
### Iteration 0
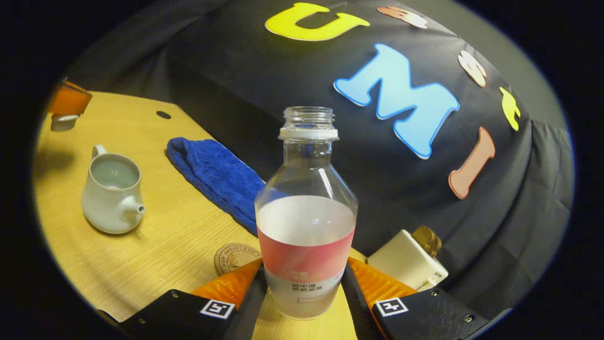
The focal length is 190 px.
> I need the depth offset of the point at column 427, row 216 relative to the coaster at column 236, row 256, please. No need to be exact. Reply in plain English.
The point at column 427, row 216 is farther by 25 cm.

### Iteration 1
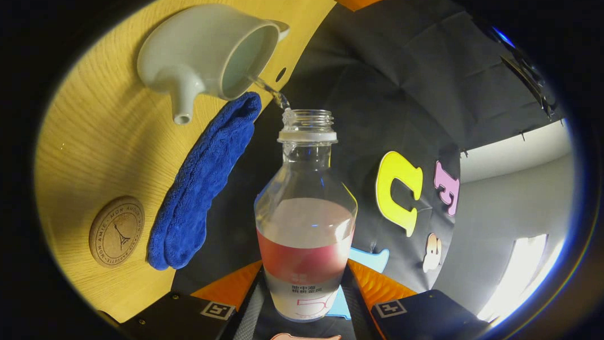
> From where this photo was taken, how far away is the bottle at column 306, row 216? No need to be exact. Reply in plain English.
I'd estimate 8 cm.
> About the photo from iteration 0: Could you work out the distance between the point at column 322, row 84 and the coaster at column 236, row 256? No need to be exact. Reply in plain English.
48 cm or so.

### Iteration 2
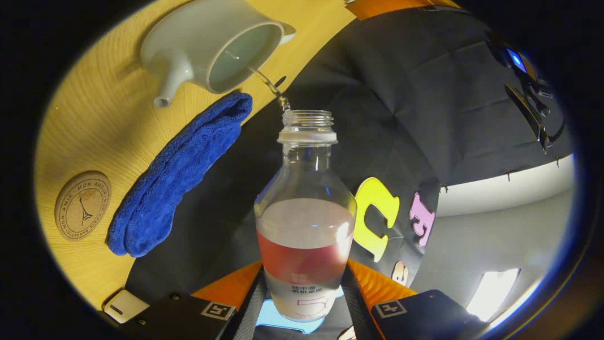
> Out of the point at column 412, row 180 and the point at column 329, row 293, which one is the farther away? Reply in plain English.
The point at column 412, row 180 is further away.
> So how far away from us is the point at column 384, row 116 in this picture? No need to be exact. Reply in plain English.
About 67 cm.
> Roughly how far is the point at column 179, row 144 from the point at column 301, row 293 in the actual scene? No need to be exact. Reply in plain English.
Straight line: 22 cm.

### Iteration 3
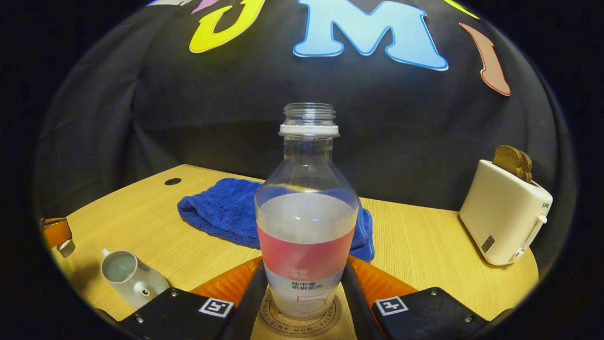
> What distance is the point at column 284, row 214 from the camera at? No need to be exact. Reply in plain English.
I'd estimate 7 cm.
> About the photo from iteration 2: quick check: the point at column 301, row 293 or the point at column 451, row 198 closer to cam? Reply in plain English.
Should be the point at column 301, row 293.
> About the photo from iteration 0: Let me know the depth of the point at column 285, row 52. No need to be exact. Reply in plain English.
Approximately 45 cm.
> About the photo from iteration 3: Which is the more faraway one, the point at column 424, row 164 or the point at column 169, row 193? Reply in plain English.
Farther: the point at column 169, row 193
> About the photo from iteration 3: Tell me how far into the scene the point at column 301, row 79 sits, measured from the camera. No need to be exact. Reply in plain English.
Looks like 35 cm.
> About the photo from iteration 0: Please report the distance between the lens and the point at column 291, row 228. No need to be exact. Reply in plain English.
Around 8 cm.
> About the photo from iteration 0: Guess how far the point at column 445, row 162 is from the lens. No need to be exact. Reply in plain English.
Depth: 41 cm.
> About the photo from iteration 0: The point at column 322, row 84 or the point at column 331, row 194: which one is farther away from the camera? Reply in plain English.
The point at column 322, row 84 is farther.
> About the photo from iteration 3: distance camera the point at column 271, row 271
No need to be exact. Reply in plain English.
Close to 8 cm.
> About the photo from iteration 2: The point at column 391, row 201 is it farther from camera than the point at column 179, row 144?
yes
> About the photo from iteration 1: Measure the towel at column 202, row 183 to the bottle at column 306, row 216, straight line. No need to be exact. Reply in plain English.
Straight line: 20 cm.
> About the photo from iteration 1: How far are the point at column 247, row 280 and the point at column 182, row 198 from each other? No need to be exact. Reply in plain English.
I'd say 15 cm.
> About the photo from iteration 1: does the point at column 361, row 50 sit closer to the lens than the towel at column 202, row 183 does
no
